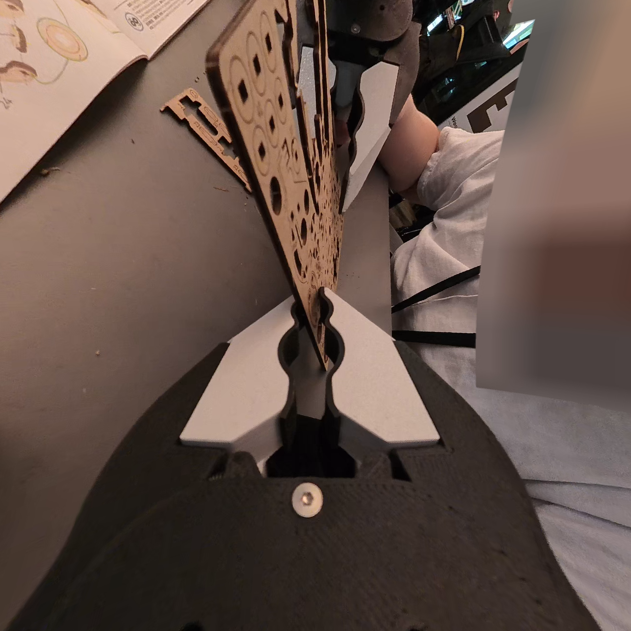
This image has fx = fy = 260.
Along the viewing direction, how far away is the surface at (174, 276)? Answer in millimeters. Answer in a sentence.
The range from the camera to the surface at (174, 276) is 135 millimeters.
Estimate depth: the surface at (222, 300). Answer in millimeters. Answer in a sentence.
In camera coordinates, the surface at (222, 300) has a depth of 153 millimeters.
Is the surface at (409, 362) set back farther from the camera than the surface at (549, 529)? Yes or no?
No
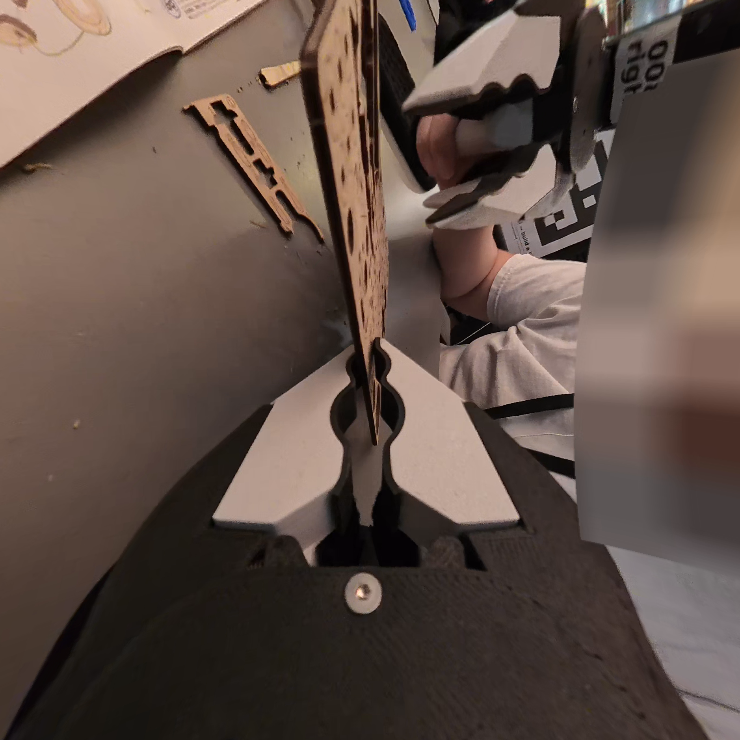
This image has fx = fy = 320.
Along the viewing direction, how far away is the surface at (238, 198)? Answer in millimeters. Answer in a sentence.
The range from the camera to the surface at (238, 198) is 157 millimeters.
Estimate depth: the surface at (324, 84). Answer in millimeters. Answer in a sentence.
In camera coordinates, the surface at (324, 84) has a depth of 52 millimeters.
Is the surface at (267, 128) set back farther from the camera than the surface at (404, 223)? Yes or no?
No
